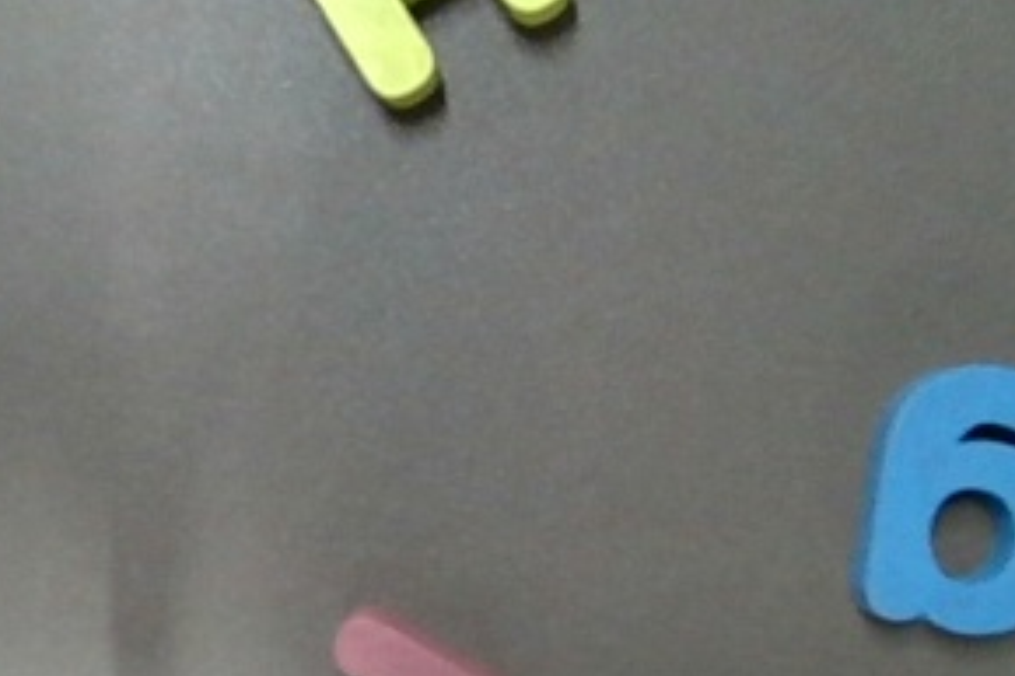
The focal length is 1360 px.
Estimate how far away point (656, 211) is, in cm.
17.8
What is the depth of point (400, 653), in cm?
17.3
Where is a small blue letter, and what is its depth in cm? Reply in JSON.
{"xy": [967, 429], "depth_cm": 16.5}
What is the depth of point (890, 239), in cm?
17.3
